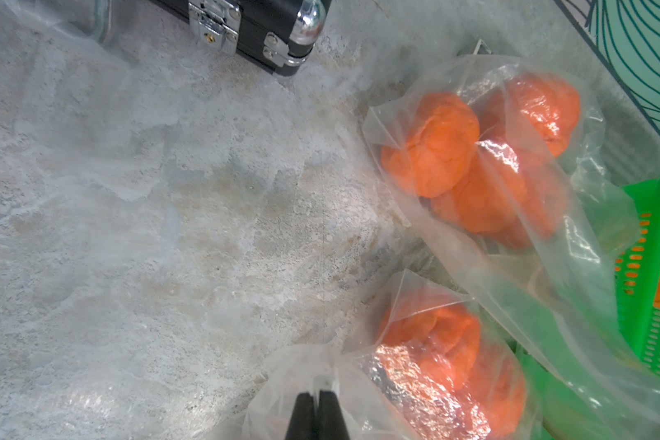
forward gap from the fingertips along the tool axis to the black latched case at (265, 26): 5 in
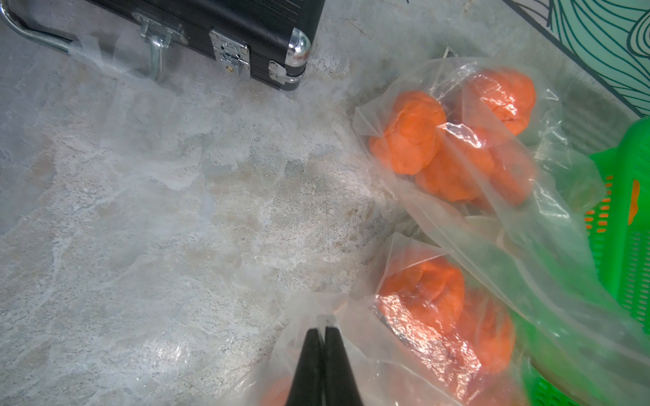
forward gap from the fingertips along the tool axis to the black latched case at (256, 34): 5 in
